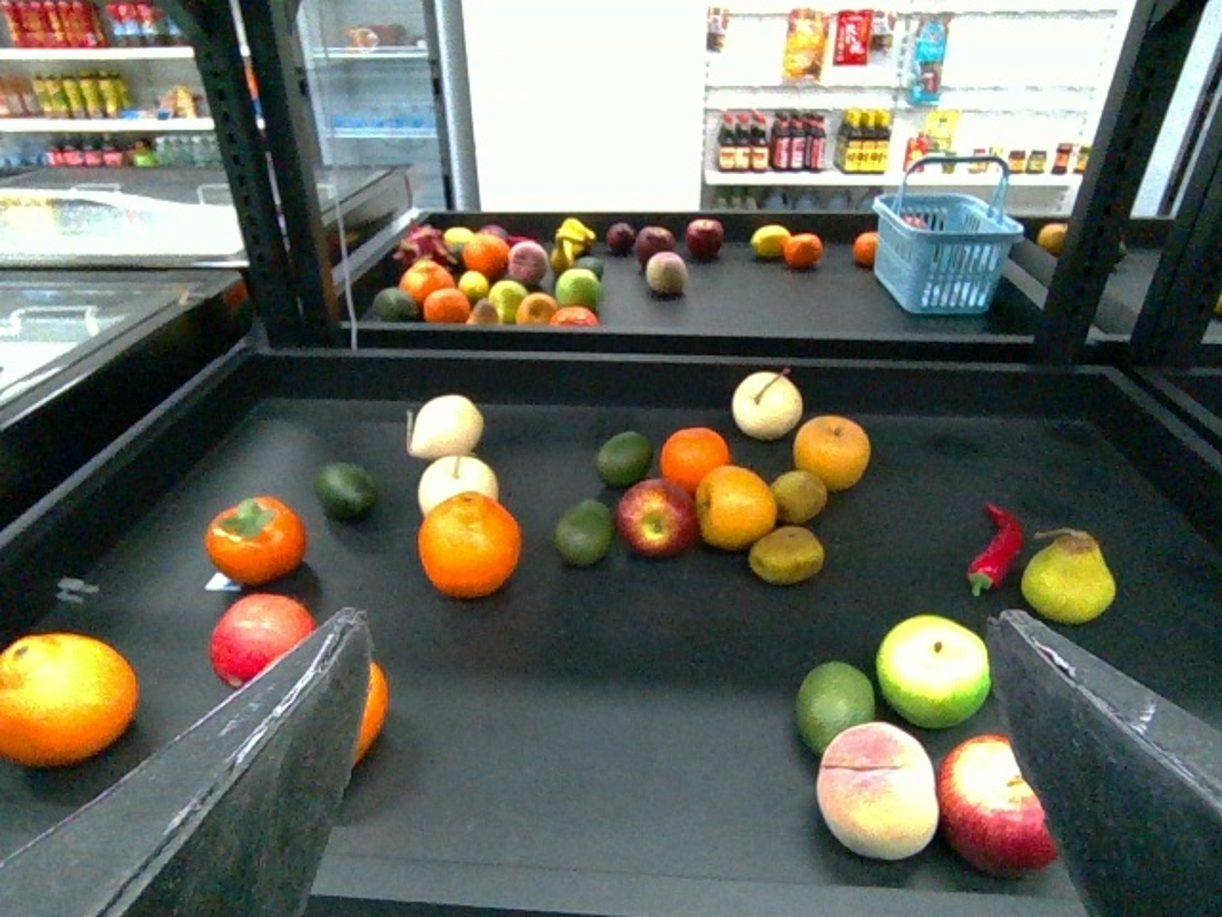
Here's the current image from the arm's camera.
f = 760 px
Prompt: Jaw opening for the orange at (734,507) (m)? Digits only.
Response: 0.08

Prompt: What's nearer the camera in this picture, the small yellow fruit at (768,241) or the orange at (734,507)?
Response: orange

